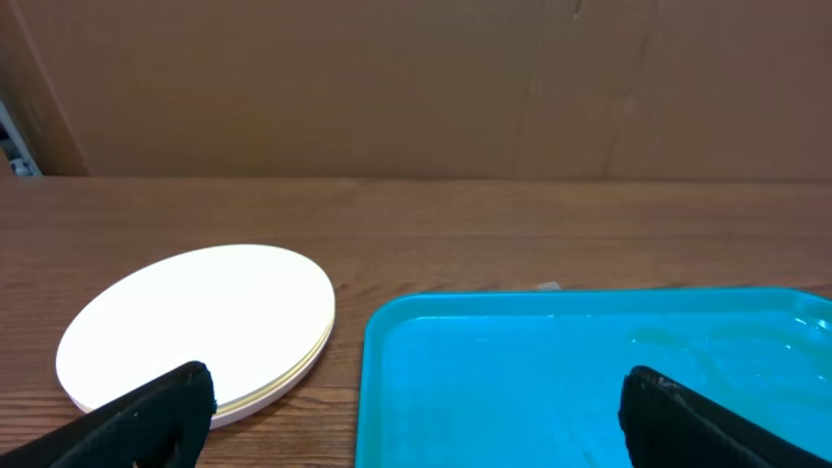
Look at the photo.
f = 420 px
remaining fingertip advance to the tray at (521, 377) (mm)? 159 millimeters.
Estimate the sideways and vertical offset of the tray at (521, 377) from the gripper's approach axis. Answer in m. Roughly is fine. Right 0.08 meters / down 0.16 meters.
